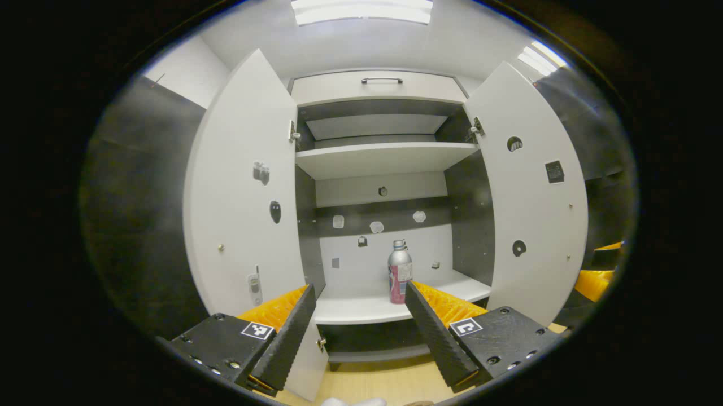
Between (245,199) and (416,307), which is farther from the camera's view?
(245,199)

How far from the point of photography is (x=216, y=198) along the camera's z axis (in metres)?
0.133

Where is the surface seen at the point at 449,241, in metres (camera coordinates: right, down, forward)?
(0.323, 0.148, 0.596)

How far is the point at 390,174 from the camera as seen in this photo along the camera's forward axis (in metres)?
0.629

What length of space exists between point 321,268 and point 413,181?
0.471 meters

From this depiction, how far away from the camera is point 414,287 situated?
0.422 feet

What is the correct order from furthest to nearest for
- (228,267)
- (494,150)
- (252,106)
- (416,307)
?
(494,150) → (252,106) → (228,267) → (416,307)

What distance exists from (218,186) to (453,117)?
0.602 meters

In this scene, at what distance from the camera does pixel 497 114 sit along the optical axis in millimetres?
259

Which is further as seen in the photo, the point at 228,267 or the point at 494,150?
the point at 494,150

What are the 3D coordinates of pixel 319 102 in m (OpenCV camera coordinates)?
(-0.103, -0.292, 0.375)

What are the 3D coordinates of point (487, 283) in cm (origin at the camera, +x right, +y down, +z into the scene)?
(34.2, 23.9, 35.7)

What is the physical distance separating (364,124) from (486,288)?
2.181 feet

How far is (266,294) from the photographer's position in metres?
0.188

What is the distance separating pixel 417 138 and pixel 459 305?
25.97 inches

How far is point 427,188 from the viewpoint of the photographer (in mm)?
620

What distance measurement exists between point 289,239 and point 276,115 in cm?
26.1

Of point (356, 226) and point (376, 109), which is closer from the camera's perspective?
point (376, 109)

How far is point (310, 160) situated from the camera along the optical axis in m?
0.427

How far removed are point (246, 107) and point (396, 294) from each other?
52.7 centimetres

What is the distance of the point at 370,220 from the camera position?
2.008 feet

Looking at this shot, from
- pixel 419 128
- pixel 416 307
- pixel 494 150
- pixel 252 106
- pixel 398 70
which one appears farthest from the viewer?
pixel 419 128

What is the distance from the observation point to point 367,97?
372mm
